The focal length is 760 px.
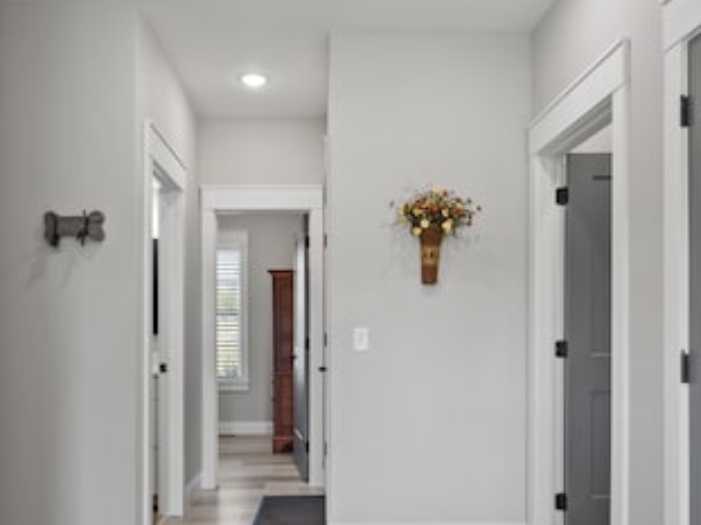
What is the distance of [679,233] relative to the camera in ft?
7.37

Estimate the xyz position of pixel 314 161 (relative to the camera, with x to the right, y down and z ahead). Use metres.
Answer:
(-0.25, -0.66, 5.16)

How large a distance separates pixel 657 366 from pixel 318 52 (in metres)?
2.46

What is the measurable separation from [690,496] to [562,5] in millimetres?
2153

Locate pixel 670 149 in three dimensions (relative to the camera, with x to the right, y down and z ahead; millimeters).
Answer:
(931, -323, 2298)

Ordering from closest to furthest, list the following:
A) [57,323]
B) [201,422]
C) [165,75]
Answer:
[57,323]
[165,75]
[201,422]

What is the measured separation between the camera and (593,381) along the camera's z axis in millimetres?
3650

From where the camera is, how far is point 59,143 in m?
3.36

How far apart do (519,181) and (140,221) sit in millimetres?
1820

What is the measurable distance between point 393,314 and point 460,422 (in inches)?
24.6

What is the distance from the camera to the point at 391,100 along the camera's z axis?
383 cm

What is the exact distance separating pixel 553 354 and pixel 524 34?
1.57m

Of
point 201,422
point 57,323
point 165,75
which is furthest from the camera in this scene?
point 201,422

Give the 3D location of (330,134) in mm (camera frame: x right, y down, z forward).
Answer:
(-103, -621, 3810)

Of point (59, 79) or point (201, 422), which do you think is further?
point (201, 422)

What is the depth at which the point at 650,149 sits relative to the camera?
8.16ft

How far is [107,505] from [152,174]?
1613 millimetres

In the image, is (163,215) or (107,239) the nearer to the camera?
(107,239)

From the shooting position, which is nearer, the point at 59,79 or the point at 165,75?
the point at 59,79

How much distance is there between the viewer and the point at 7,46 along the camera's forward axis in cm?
341

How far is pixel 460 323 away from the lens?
148 inches

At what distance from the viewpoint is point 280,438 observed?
662 centimetres

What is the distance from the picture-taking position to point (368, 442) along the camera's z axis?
3.69 m
